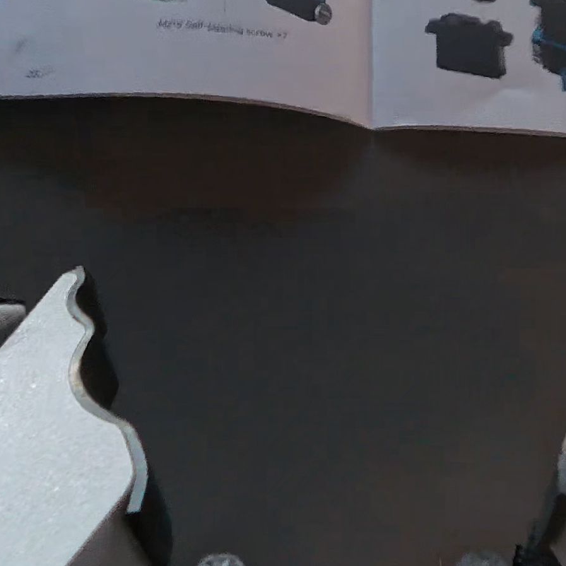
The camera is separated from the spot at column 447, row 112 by sixteen centimetres.
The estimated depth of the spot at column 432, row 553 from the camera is thirteen centimetres.
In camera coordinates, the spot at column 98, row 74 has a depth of sixteen centimetres.
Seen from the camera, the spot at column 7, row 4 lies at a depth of eighteen centimetres.
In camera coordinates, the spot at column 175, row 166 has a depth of sixteen centimetres.
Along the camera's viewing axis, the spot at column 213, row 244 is sixteen centimetres out.
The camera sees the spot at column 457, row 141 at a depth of sixteen centimetres.
